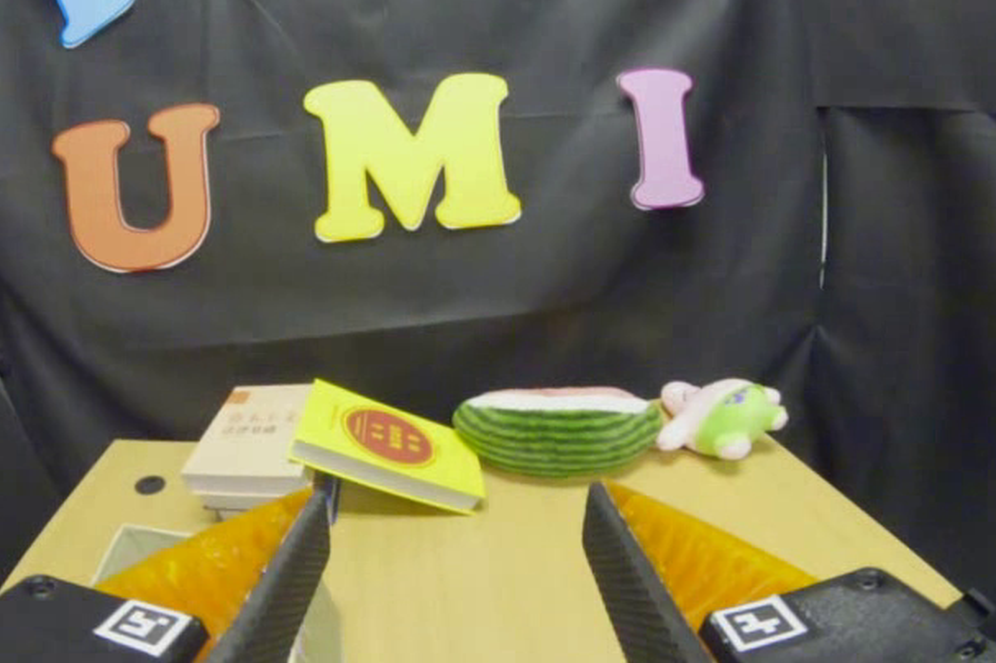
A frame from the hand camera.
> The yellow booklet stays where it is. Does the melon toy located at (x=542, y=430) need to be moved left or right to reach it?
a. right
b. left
b
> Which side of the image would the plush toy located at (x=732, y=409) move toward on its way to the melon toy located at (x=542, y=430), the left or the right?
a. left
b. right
a
